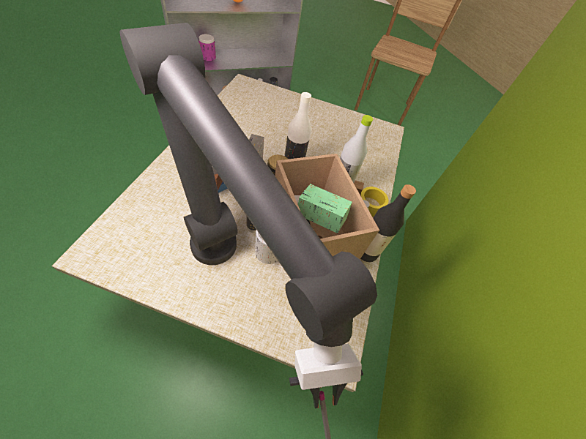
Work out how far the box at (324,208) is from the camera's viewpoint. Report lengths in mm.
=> 807 mm
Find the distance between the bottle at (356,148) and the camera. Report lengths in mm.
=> 901 mm
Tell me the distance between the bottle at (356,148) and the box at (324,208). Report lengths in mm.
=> 235 mm
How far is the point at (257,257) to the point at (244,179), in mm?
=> 439 mm
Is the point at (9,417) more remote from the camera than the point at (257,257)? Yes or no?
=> Yes
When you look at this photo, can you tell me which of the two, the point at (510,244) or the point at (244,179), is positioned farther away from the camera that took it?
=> The point at (510,244)
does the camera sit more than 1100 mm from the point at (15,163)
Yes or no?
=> Yes
